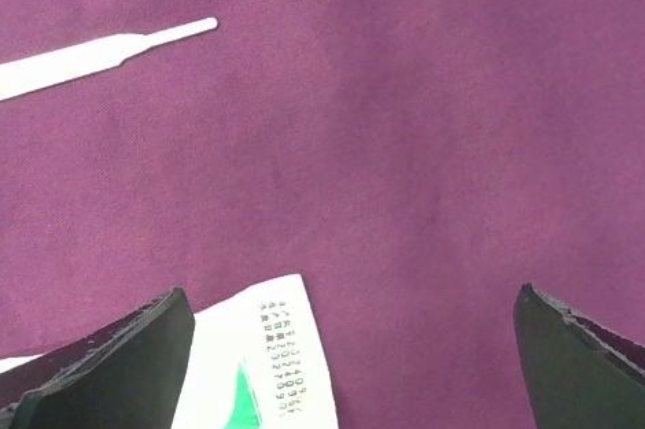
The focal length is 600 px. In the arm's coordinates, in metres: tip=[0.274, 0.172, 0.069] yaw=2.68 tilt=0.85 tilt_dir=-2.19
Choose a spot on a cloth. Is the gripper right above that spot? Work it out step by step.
Cloth: pixel (589, 100)
Where the gripper would land: (323, 275)
Error right in the picture ≈ 0.098 m
Error up in the picture ≈ 0.063 m
Picture right, in the arm's axes = (cos(yaw), sin(yaw)) = (cos(2.68), sin(2.68)) = (-0.895, 0.445)
Picture up, in the arm's axes = (-sin(yaw), cos(yaw)) = (-0.445, -0.895)
Move = error right × picture right + error up × picture up = 0.098 × (-0.895, 0.445) + 0.063 × (-0.445, -0.895) = (-0.116, -0.013) m
Target = tip + move = (0.274, 0.172) + (-0.116, -0.013) = (0.158, 0.159) m
Distance to move = √((-0.116)² + (-0.013)²) = 0.117 m
Lined up (within 0.02 m)? 0.117 ≥ 0.02, so no
